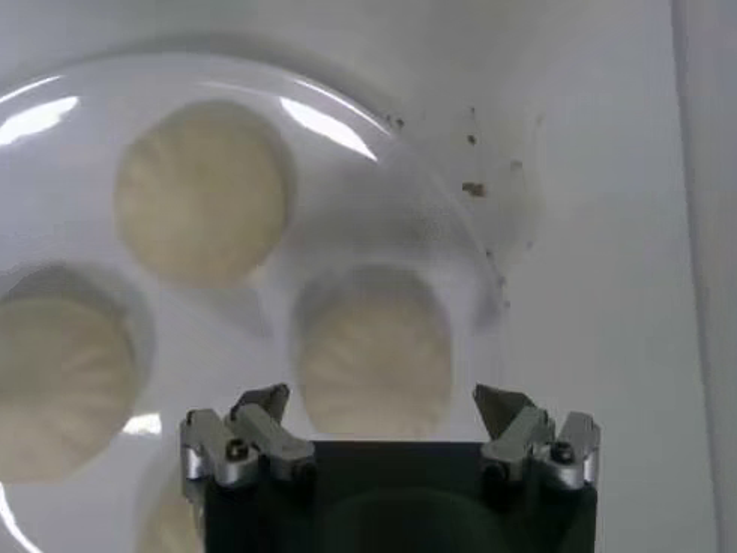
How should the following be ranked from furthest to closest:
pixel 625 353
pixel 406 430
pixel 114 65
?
pixel 625 353 → pixel 406 430 → pixel 114 65

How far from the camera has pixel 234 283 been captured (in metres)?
0.25

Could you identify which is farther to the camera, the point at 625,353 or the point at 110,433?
the point at 625,353

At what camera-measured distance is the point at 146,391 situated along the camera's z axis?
0.24 metres

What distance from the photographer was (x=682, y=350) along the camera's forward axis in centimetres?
31.4

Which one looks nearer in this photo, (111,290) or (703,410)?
(111,290)

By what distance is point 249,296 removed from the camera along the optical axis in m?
0.25

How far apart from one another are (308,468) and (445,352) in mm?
141

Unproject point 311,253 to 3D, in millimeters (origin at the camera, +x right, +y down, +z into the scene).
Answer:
(-30, -12, 258)

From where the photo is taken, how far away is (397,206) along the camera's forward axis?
0.27 metres

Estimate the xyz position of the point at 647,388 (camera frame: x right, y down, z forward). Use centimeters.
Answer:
(17.4, 7.0, 30.7)

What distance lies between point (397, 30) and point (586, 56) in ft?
0.40

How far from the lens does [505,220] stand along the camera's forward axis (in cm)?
28.8

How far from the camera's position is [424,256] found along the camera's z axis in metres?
0.27

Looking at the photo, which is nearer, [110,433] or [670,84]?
[110,433]

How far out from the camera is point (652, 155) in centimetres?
31.3

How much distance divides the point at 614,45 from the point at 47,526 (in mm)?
411

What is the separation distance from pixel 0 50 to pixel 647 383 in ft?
1.31

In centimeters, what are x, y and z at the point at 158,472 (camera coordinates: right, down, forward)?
(-10.4, 9.6, 23.8)

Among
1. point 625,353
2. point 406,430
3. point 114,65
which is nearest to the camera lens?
point 114,65

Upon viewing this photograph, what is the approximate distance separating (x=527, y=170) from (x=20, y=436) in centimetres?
29.9

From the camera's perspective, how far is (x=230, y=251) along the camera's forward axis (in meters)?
0.25

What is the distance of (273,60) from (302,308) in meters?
0.13
